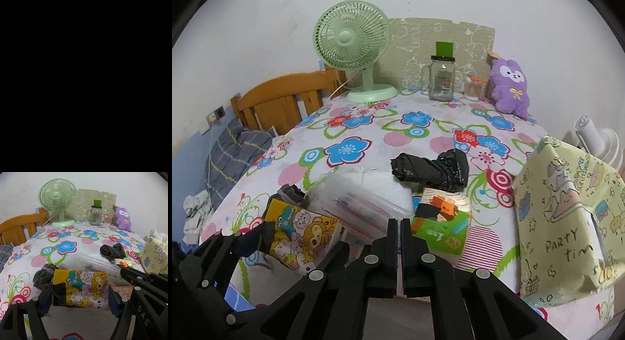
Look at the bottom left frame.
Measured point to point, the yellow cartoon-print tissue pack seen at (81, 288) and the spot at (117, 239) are 33.8 cm apart.
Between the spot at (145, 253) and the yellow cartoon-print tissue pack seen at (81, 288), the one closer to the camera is the yellow cartoon-print tissue pack seen at (81, 288).
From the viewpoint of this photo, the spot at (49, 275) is 13.7 cm away.
